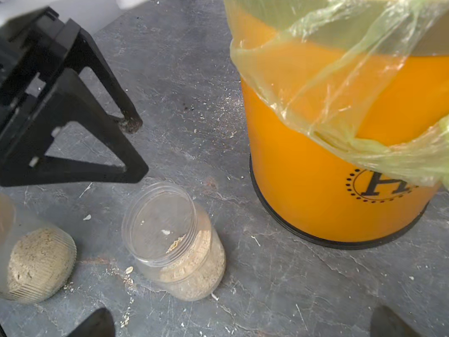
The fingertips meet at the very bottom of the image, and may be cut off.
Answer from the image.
**In the left-right direction, how far is the yellow bin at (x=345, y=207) from the fingers (centimetres)? Leave out the unit. Positive means right.**
9.0

